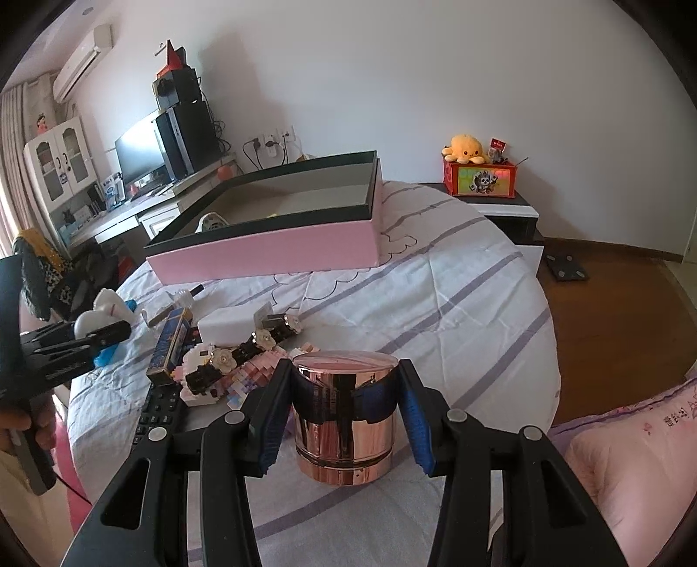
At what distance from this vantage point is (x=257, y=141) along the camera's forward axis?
118.4cm

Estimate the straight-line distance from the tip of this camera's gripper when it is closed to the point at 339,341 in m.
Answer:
0.050

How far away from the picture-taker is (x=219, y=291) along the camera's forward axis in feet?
0.835

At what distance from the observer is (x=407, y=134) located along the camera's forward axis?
3.545 feet

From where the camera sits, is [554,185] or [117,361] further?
[554,185]

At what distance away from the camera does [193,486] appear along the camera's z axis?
0.108 meters

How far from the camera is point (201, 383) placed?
135 millimetres

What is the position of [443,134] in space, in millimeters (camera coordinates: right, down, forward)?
(477, -779, 1047)

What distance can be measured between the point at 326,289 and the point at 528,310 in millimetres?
163

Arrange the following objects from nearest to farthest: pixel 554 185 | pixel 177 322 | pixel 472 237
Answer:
1. pixel 177 322
2. pixel 472 237
3. pixel 554 185

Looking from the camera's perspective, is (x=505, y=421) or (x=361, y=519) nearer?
(x=361, y=519)

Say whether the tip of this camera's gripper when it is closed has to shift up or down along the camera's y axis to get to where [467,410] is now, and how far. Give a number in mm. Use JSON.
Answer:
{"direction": "down", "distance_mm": 23}

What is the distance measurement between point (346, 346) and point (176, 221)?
1.020 feet

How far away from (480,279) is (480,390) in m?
0.100

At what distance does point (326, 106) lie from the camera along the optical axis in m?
1.038

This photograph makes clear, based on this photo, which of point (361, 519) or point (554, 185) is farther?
point (554, 185)

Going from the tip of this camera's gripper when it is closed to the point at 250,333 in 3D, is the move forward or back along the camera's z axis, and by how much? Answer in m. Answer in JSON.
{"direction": "forward", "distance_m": 0.043}

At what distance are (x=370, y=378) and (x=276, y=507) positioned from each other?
0.280 ft

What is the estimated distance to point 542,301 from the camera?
17.1 cm

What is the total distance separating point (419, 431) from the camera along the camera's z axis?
75 millimetres

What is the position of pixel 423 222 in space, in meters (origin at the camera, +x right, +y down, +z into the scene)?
(0.088, -0.084, 0.280)

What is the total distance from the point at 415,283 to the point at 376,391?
0.431 ft

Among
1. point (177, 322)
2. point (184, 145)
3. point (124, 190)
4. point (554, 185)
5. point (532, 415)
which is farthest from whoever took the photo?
point (124, 190)

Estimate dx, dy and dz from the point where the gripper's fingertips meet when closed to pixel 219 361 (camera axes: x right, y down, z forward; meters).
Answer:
(-0.070, -0.001, 0.006)

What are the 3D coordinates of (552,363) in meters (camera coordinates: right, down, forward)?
(0.137, 0.042, 0.133)

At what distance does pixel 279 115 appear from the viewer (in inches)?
42.83

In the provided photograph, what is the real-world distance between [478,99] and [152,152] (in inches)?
69.07
